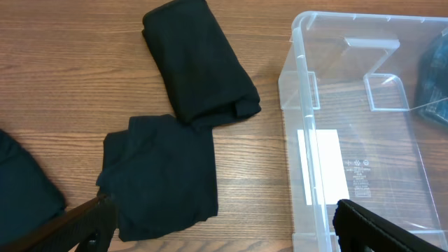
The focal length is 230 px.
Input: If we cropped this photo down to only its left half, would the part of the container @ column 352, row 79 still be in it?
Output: no
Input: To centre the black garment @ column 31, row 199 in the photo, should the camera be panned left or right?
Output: left
